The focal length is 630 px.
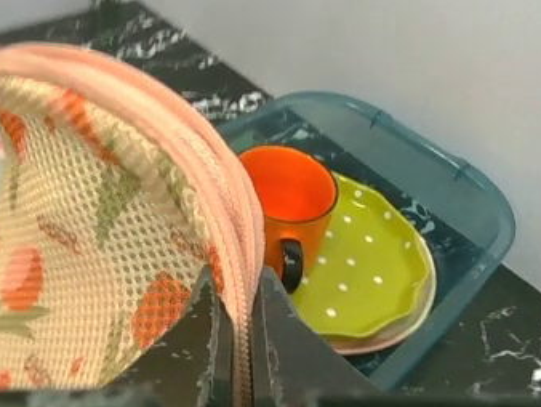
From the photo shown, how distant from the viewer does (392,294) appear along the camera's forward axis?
53.4 cm

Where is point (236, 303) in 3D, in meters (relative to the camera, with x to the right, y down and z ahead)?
(-0.006, 0.018, 0.115)

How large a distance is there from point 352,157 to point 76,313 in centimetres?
54.7

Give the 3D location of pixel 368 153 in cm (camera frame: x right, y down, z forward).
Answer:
(10.5, -5.4, 67.4)

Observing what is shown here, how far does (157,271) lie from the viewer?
0.157m

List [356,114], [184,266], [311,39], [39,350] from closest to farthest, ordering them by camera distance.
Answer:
[184,266] → [39,350] → [356,114] → [311,39]

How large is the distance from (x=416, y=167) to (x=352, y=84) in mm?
114

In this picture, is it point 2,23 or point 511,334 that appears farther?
point 2,23

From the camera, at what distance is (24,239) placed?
19.6 centimetres

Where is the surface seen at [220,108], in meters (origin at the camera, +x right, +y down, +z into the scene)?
(-0.059, -0.110, 0.724)

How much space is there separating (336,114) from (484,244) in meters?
0.196

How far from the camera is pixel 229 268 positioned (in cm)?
12.1

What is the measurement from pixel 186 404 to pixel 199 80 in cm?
71.2

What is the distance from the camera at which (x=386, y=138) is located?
63.9 cm

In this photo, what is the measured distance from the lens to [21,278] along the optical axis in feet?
0.655

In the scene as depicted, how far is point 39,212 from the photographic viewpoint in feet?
0.610

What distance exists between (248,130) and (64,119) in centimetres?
43.1

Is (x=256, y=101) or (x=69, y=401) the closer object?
(x=69, y=401)

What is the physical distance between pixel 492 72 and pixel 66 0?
595mm

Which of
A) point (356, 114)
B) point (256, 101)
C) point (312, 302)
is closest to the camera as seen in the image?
point (312, 302)

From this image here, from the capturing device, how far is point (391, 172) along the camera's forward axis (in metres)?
0.667

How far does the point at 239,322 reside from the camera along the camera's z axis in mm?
107

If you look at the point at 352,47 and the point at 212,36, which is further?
the point at 212,36
